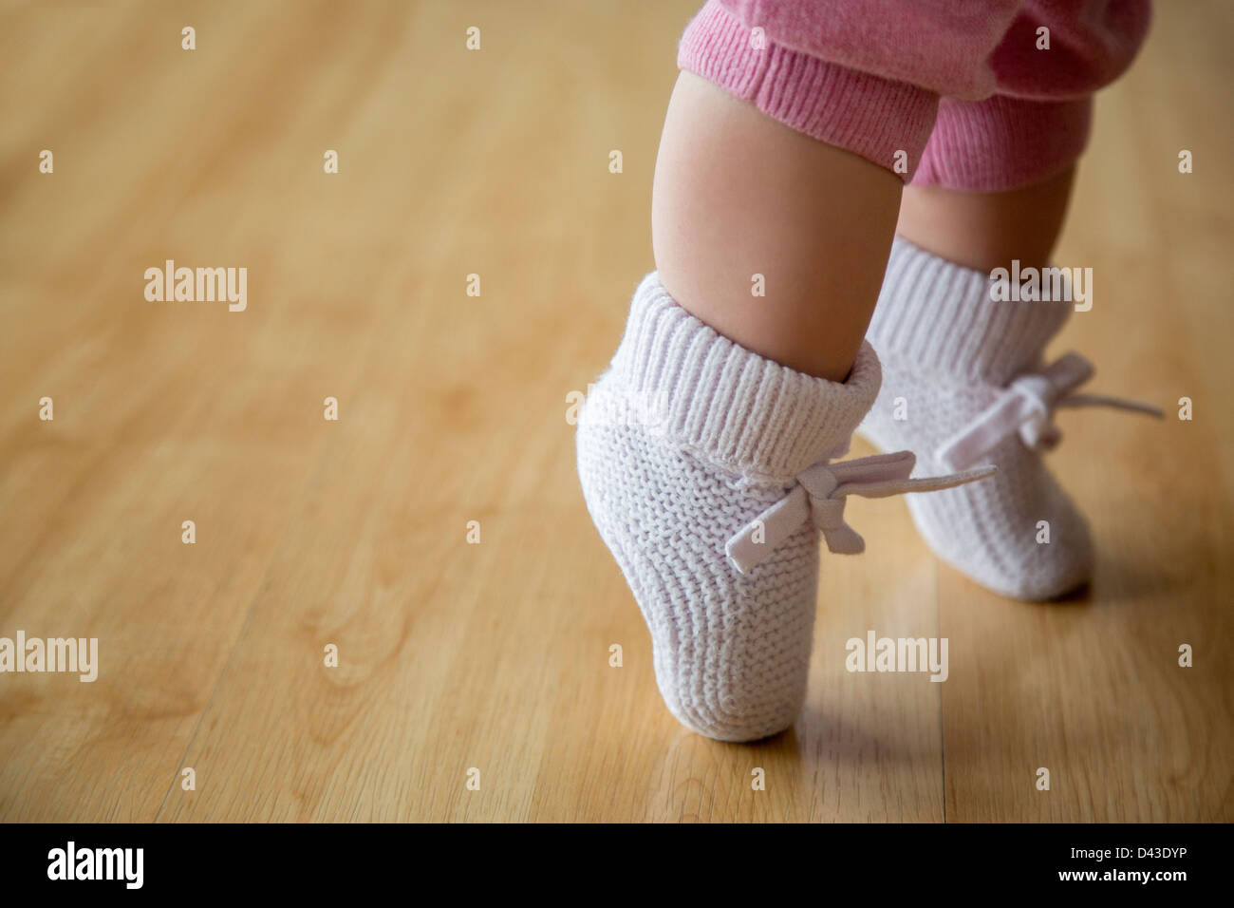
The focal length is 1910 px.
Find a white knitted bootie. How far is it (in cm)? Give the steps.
Location: (726, 506)
Opposite edges: (655, 277), (752, 736)
Apparent span = √((752 - 655)² + (736 - 277)²) = 469 px
Actual span ≈ 14.1 cm
Depth = focal length · actual span / apparent span = 1910 · 14.1 / 469 = 57.4 cm
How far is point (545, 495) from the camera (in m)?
0.708
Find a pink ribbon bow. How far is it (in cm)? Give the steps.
Location: (831, 501)
Opposite edges: (724, 547), (996, 468)
Apparent span = √((996 - 724)² + (547 - 468)²) = 283 px
Actual span ≈ 8.5 cm
Depth = focal length · actual span / apparent span = 1910 · 8.5 / 283 = 57.4 cm
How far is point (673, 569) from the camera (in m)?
0.575
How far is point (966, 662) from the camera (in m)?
0.639
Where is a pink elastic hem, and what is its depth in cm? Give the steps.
Location: (1003, 142)
Opposite edges: (922, 159), (1089, 125)
Apparent span = √((1089 - 922)² + (159 - 125)²) = 170 px
Actual span ≈ 5.6 cm
Depth = focal length · actual span / apparent span = 1910 · 5.6 / 170 = 62.9 cm
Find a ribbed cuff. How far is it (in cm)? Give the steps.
Location: (736, 393)
Opposite edges: (620, 346), (850, 438)
Apparent span = √((850 - 620)² + (438 - 346)²) = 248 px
Actual span ≈ 7.2 cm
Depth = focal length · actual span / apparent span = 1910 · 7.2 / 248 = 55.5 cm
